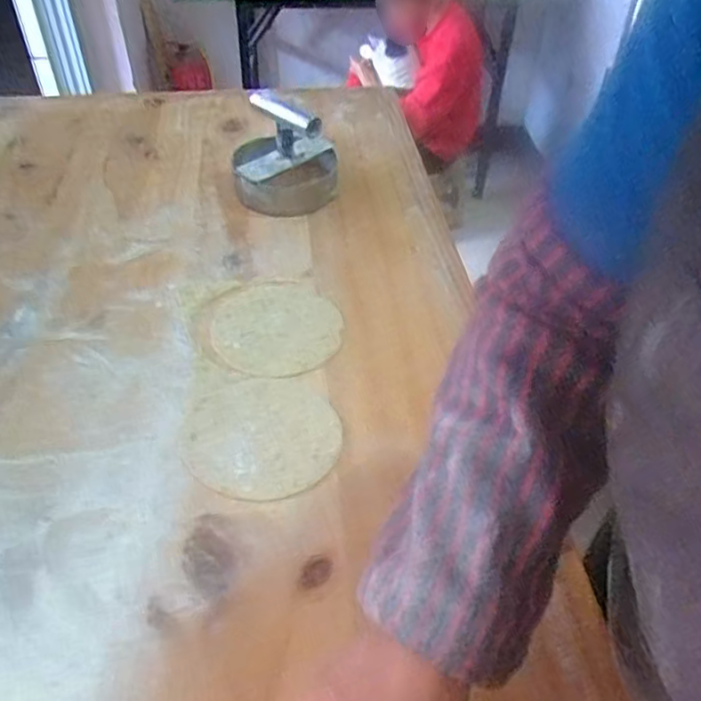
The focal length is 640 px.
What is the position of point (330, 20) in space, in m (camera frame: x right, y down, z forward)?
(-0.066, -1.092, 2.129)

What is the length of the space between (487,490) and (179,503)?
0.268m

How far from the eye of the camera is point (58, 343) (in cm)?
62.6

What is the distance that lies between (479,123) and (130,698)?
1.943m

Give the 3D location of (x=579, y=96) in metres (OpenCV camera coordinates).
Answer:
(0.805, -0.892, 2.263)

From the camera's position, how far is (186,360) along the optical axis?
2.009 feet

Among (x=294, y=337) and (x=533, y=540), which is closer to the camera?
(x=533, y=540)

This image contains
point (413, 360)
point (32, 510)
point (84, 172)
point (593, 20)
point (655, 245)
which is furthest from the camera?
point (593, 20)

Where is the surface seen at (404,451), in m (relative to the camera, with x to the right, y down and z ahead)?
(0.046, 0.086, 0.549)

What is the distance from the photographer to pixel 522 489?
33.4 centimetres

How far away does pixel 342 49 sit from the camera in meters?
2.246

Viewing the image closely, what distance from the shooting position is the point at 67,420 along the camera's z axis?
1.850ft

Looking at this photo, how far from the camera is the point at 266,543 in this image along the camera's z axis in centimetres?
48.4

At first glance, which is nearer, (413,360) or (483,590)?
(483,590)

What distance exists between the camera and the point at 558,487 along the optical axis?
13.15 inches

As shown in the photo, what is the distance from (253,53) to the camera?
1.943 metres

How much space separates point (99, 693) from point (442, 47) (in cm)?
173.6

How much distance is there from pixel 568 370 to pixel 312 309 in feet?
1.244

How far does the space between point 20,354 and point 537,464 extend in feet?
1.659

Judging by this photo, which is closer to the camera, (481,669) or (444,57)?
(481,669)

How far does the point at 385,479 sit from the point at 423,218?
1.339 ft

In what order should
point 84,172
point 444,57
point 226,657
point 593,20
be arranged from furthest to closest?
point 593,20
point 444,57
point 84,172
point 226,657

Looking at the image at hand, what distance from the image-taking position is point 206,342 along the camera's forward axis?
63.3cm
